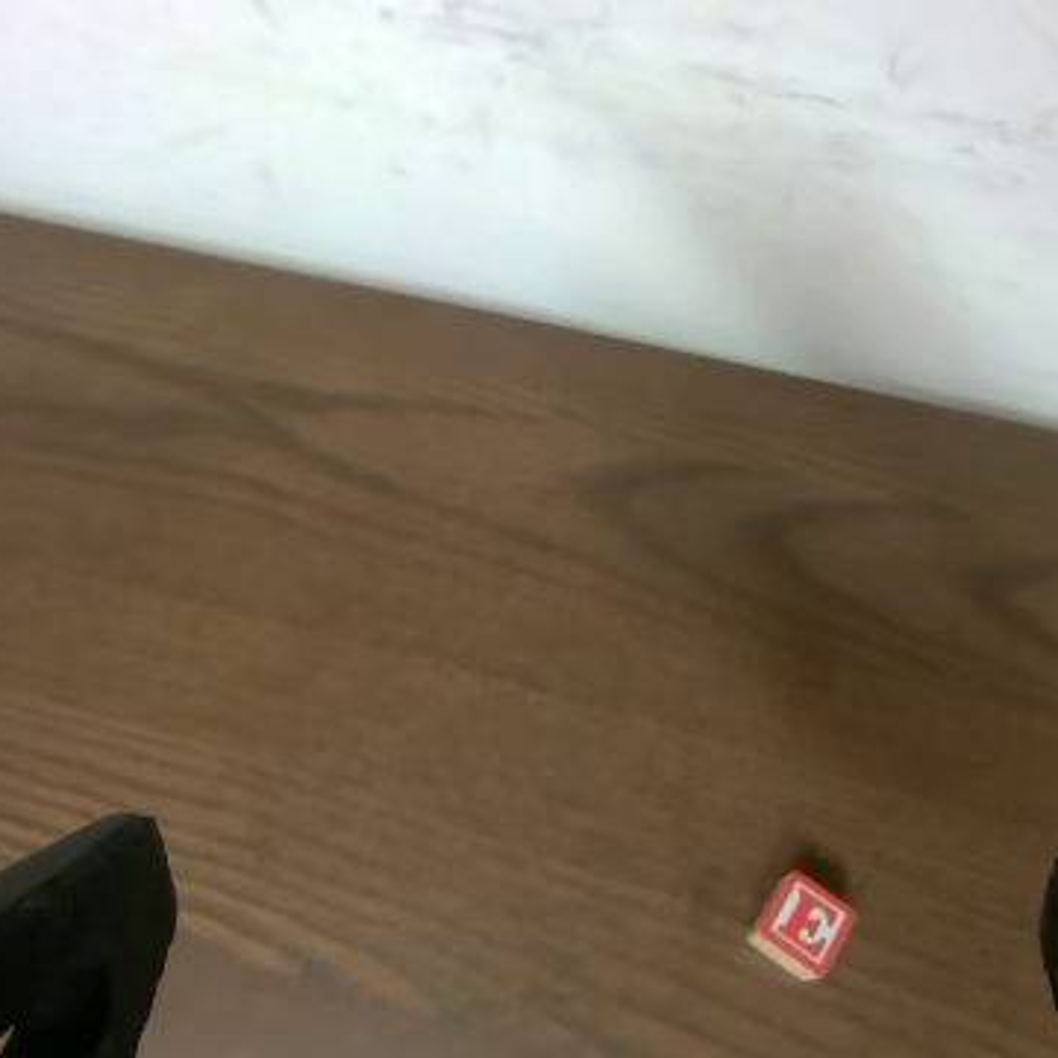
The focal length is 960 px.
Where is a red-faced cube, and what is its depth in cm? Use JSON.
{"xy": [806, 924], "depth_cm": 37.6}
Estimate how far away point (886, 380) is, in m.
0.566
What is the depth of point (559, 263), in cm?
55.7
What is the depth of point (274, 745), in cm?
43.6
